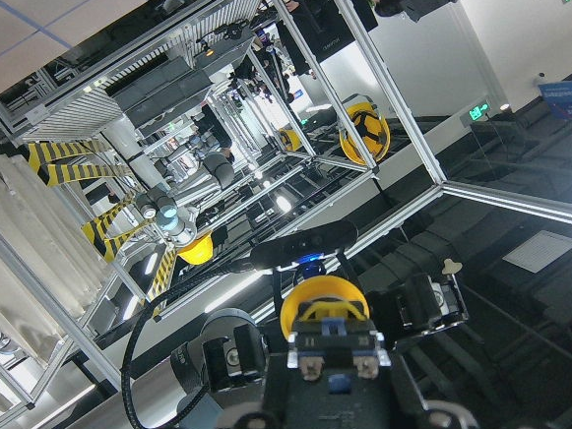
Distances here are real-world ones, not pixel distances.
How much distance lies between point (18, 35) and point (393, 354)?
37.92 inches

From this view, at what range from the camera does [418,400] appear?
12.3cm

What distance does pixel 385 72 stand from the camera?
1.63 metres

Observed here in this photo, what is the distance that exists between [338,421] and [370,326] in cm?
3.9

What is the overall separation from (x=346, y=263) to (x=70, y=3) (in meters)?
0.80

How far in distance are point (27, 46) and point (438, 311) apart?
97.0 centimetres

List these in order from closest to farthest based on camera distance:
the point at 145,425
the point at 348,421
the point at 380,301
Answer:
the point at 348,421
the point at 380,301
the point at 145,425

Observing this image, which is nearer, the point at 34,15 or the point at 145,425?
the point at 145,425

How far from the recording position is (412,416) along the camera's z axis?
116mm

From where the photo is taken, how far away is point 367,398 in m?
0.14

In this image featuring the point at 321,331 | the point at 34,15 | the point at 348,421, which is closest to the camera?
the point at 348,421

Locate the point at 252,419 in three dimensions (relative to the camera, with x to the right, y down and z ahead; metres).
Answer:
(-0.008, 0.050, 0.110)

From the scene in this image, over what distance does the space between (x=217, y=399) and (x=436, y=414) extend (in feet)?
1.08

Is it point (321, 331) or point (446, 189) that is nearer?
point (321, 331)

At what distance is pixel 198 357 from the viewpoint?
1.548 feet

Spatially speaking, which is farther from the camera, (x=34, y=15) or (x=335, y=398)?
(x=34, y=15)

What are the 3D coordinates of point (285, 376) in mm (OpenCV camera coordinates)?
(0, 49, 139)

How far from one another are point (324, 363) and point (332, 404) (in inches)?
0.49

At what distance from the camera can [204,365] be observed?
43.4 centimetres

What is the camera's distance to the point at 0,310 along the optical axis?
1.61 metres

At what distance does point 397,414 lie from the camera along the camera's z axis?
12.5 cm

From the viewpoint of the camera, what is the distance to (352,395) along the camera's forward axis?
136 millimetres

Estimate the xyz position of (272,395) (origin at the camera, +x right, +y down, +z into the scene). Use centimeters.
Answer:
(-0.4, 5.1, 13.0)
